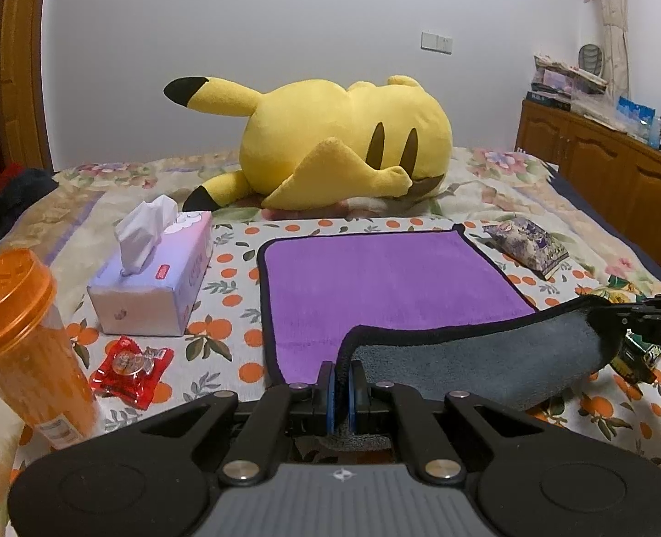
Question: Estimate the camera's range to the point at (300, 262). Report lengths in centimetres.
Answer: The depth is 40.3 cm.

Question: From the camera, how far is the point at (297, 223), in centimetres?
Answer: Looks like 50.0 cm.

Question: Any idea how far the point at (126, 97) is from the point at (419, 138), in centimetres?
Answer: About 148.5 cm, straight-line.

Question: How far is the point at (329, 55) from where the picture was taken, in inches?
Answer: That's 54.5 in.

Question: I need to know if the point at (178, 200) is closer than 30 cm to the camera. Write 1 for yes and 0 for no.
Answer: 0

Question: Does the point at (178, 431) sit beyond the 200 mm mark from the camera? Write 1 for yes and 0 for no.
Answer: 0

